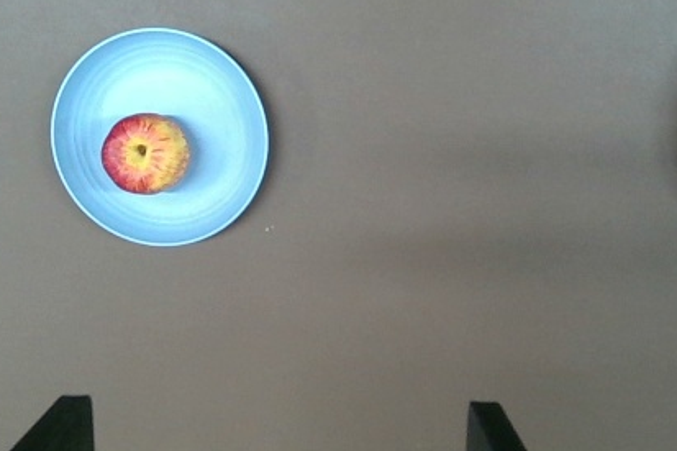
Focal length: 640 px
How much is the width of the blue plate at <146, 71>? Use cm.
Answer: roughly 19.9 cm
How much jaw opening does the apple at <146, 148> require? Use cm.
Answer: Probably around 7.2 cm.
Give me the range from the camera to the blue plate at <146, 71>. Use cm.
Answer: It's about 58.1 cm away.
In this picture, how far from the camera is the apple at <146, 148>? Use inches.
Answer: Maybe 21.0 in.
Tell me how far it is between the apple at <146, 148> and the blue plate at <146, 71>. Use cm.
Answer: Somewhere around 8.8 cm.
